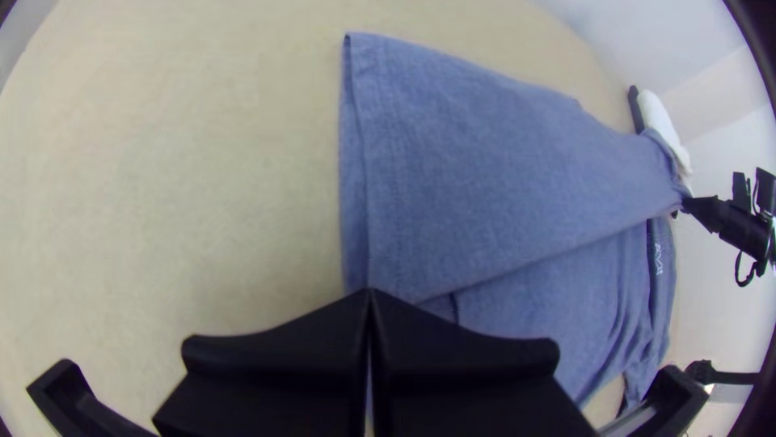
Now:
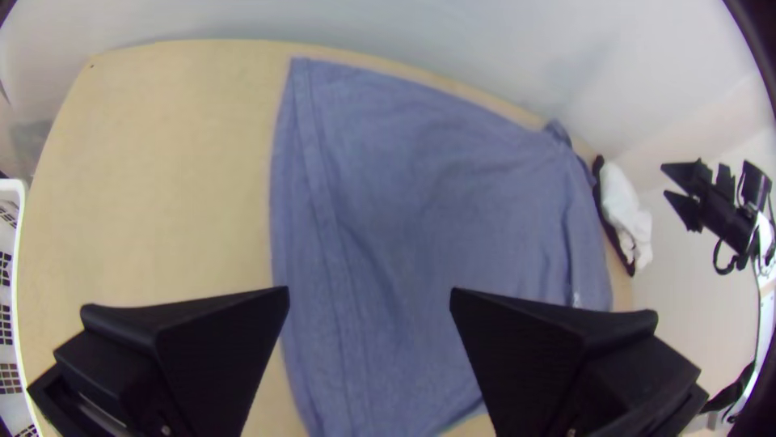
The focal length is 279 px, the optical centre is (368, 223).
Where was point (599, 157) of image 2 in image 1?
[632, 87]
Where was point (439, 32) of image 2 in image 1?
out of view
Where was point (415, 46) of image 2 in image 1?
out of view
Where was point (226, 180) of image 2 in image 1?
[217, 13]
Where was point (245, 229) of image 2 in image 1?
[235, 55]
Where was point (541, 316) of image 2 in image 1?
on the gripper
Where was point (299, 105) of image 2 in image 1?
out of view
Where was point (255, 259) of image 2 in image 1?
[246, 89]
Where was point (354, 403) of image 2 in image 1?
hidden
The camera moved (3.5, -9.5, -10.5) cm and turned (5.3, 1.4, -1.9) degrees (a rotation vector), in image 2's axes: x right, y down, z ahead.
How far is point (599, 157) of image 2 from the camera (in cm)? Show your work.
Match in image 1: (632, 87)
Lens distortion: too large to triangulate
Depth by eye: about 49.9 cm
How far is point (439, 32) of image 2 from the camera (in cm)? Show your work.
Match in image 1: out of view, so can't triangulate
Depth by eye: about 34.0 cm
